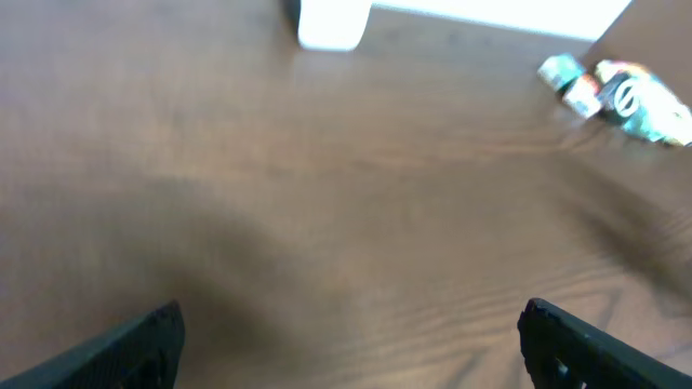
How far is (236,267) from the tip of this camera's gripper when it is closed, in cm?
16.8

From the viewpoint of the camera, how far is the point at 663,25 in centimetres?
77.7

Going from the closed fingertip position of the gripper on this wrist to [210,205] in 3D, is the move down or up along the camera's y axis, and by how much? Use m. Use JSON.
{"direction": "up", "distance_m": 0.026}

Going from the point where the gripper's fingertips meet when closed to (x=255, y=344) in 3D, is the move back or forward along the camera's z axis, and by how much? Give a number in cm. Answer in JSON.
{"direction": "forward", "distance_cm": 12.3}

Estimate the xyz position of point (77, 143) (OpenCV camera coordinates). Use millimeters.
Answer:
(-203, -39, 261)

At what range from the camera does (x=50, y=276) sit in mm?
204

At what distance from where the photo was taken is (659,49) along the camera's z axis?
784 mm

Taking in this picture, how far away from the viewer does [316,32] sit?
0.42m

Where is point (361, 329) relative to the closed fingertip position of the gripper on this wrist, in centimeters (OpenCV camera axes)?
(1.0, 6.0, 15.1)

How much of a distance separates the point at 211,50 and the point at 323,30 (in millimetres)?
135

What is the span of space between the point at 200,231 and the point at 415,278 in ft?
0.56

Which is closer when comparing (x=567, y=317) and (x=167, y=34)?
(x=567, y=317)

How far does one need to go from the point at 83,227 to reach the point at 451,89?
0.45m

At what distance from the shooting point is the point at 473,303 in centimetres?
28.9

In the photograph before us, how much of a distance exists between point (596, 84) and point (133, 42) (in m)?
0.67

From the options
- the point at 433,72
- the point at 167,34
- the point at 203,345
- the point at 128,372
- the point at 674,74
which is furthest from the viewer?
the point at 674,74

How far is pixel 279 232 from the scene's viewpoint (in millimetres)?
271

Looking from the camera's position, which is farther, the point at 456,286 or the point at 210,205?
the point at 456,286

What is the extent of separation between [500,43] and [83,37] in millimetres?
655

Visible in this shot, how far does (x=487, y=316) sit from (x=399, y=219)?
10.7cm

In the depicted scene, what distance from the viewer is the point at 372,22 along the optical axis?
1.780 feet

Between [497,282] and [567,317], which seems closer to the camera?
[567,317]

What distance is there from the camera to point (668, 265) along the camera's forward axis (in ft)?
1.34

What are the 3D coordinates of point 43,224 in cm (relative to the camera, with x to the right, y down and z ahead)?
(-19.3, 1.8, 22.0)

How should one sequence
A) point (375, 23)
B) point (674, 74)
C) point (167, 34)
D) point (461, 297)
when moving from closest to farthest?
point (461, 297), point (167, 34), point (375, 23), point (674, 74)

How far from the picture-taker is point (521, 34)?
0.75 meters

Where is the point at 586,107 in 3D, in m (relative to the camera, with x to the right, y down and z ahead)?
(0.392, -0.145, 0.572)
